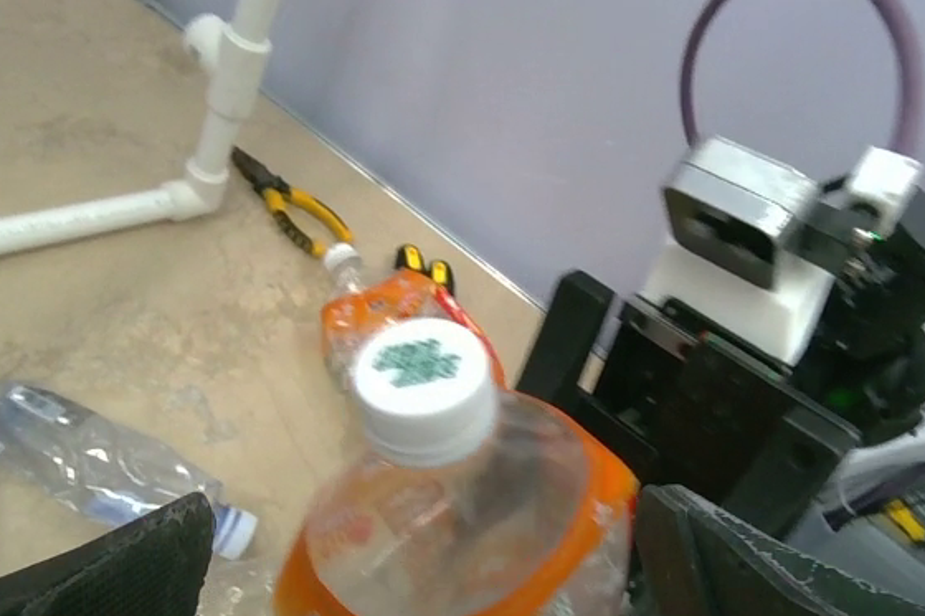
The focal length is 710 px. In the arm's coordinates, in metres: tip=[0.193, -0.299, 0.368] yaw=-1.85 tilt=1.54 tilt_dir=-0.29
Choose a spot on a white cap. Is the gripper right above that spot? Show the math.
White cap: pixel (422, 372)
Spot straight below the gripper: (399, 543)
Gap right in the picture: about -0.011 m (as if seen from straight overhead; perspective puts the point's pixel right of the landing spot)
Gap up in the picture: about 0.021 m
Picture right, in the arm's axes = (cos(yaw), sin(yaw)) = (cos(-1.85), sin(-1.85)) = (-0.276, -0.961)
Picture up, in the arm's axes = (-sin(yaw), cos(yaw)) = (0.961, -0.276)
Move = gap right * picture right + gap up * picture up = -0.011 * (-0.276, -0.961) + 0.021 * (0.961, -0.276) = (0.023, 0.005) m
New position = tip + move = (0.193, -0.299) + (0.023, 0.005) = (0.216, -0.294) m
Length of the move = sqrt(0.023^2 + 0.005^2) = 0.024 m
Lined up (within 0.02 m)? 0.024 >= 0.02, so no
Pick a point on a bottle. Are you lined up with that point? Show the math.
Bottle: pixel (456, 570)
Spot straight below the gripper: (399, 543)
Gap right in the picture: about 0.014 m
Gap up in the picture: about -0.003 m
Picture right, in the arm's axes = (cos(yaw), sin(yaw)) = (cos(-1.85), sin(-1.85)) = (-0.276, -0.961)
Picture up, in the arm's axes = (-sin(yaw), cos(yaw)) = (0.961, -0.276)
Move = gap right * picture right + gap up * picture up = 0.014 * (-0.276, -0.961) + (-0.003) * (0.961, -0.276) = (-0.007, -0.013) m
New position = tip + move = (0.193, -0.299) + (-0.007, -0.013) = (0.186, -0.312) m
Length of the move = sqrt((-0.007)^2 + (-0.013)^2) = 0.015 m
Lined up (within 0.02 m)? 0.015 < 0.02, so yes
